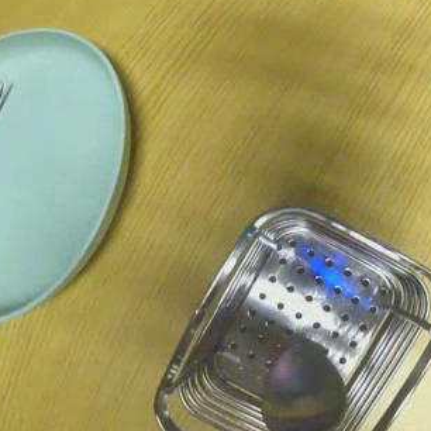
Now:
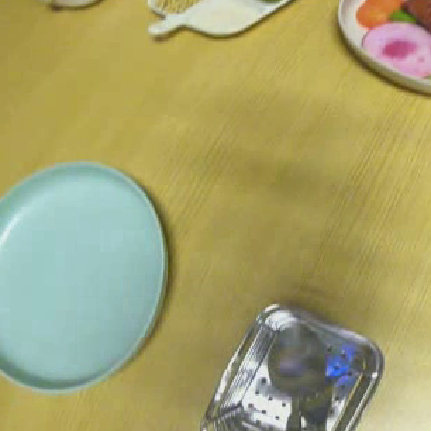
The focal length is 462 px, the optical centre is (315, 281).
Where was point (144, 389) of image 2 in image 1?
[91, 320]
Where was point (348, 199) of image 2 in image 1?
[382, 79]
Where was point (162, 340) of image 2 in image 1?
[118, 253]
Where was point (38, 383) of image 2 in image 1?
out of view
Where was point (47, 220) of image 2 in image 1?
out of view
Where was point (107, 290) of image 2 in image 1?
[50, 187]
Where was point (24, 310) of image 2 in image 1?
out of view
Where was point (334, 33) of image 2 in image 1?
out of view
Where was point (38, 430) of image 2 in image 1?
out of view
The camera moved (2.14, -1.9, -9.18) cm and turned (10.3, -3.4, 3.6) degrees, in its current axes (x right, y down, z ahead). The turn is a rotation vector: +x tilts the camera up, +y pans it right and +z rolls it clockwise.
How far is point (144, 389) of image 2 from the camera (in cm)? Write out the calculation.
In image 1: (91, 320)
Lens distortion: too large to triangulate
Depth ≈ 33.7 cm
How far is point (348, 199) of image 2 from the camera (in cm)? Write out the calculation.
In image 1: (382, 79)
Lens distortion: too large to triangulate
Depth ≈ 35.8 cm
